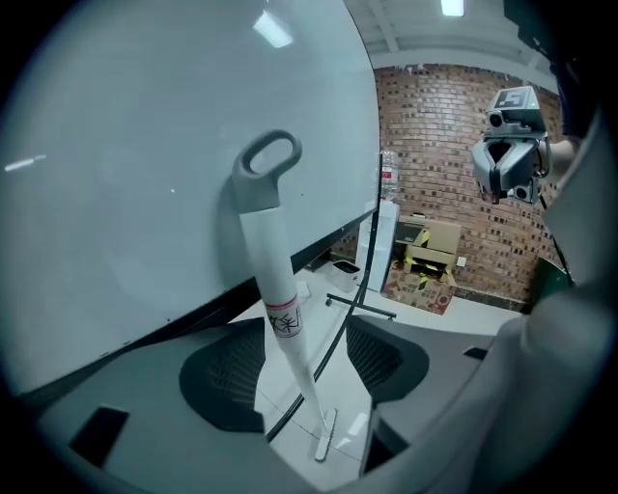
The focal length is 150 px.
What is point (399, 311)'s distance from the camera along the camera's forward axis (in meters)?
1.048

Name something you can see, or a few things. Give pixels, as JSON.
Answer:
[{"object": "broom handle", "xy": [275, 281]}, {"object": "whiteboard", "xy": [146, 146]}]

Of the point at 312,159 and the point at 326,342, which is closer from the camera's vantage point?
the point at 312,159

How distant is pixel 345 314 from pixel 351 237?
3.143 ft

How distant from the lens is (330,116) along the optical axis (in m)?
0.157

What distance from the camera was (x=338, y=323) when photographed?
0.994 meters

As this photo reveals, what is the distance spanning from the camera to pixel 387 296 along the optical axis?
1217 mm

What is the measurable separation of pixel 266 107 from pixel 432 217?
5.583 feet

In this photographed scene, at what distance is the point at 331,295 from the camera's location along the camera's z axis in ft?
3.873

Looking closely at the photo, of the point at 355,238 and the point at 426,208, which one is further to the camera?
the point at 355,238

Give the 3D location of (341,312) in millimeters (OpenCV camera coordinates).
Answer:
(323, 595, 1105)

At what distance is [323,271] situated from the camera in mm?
1737

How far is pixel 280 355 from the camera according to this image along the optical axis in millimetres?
765

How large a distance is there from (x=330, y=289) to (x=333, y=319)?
38.8cm

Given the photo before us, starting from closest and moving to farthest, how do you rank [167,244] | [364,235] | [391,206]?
1. [167,244]
2. [391,206]
3. [364,235]

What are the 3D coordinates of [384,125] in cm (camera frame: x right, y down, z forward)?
(87.7, -121.5, 118.2)

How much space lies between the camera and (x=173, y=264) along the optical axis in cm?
5.4

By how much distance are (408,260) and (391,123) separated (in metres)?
1.395
